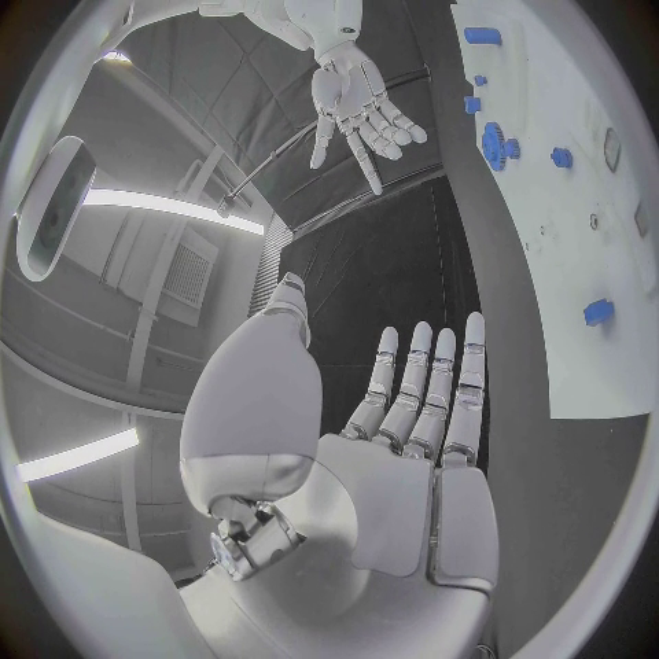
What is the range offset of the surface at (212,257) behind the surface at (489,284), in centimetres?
Around 166 cm.
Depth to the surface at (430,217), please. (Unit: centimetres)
Around 79 cm.
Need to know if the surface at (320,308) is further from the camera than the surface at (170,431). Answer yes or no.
No.
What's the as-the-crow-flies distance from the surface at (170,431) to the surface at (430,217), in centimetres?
Around 259 cm.
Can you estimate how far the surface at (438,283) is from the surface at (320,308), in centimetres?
Around 70 cm.
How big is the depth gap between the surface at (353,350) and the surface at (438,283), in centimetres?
Around 24 cm.
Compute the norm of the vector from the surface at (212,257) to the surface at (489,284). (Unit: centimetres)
Around 255 cm.
